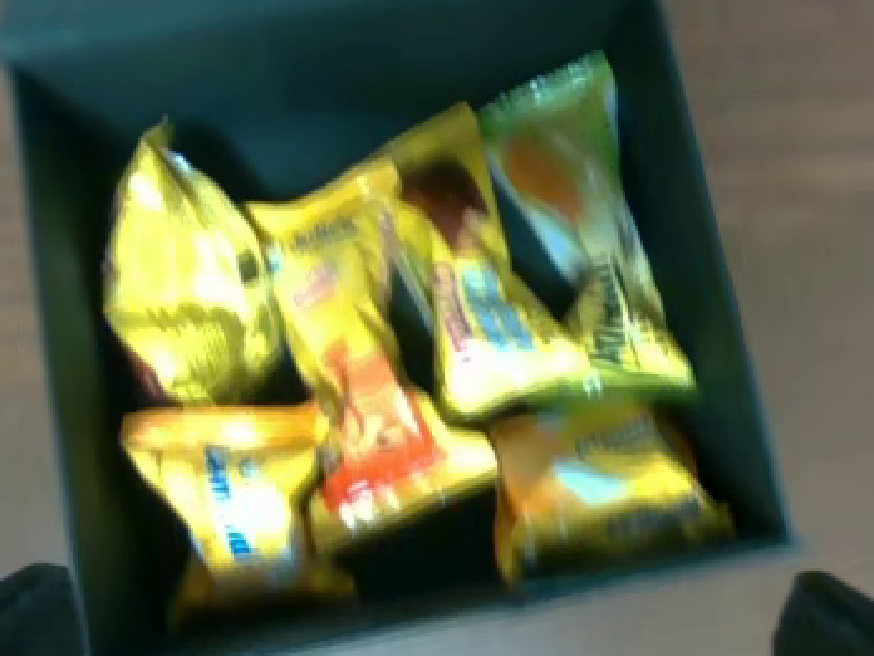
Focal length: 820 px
gripper axis vs the crinkled yellow foil packet @ (192, 310): inside 0.04 metres? Reply YES or NO. Answer: NO
gripper axis vs the yellow crinkly snack packet @ (224, 458): inside 0.05 metres? Reply YES or NO. Answer: NO
